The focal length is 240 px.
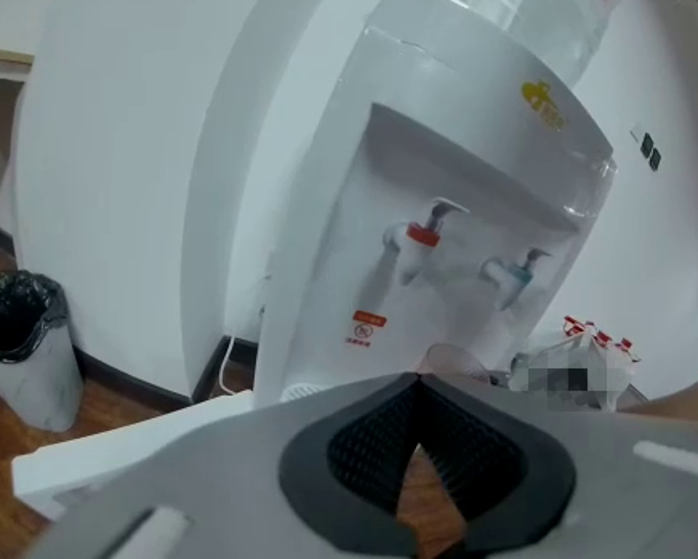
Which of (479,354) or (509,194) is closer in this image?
(509,194)

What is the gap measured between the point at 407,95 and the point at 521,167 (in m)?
0.11

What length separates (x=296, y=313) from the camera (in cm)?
21.2

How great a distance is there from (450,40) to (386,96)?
0.210 feet

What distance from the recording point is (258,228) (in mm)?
582

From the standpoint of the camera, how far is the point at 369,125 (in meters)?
0.15

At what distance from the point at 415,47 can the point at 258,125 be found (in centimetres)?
44.6

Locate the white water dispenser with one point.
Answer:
[460,170]

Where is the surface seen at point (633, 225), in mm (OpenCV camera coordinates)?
(1279, -229, 607)

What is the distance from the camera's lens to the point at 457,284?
23.9 centimetres

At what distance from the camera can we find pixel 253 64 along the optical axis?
1.041 ft

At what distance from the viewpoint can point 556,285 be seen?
21.5 cm

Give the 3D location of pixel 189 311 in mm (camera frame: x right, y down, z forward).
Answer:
(-317, 66, 464)

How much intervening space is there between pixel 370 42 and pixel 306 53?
45.3 centimetres

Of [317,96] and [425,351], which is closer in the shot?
[425,351]

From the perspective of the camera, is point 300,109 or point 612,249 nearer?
point 300,109

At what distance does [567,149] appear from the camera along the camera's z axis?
0.14 m

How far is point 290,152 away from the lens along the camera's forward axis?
50.7 centimetres
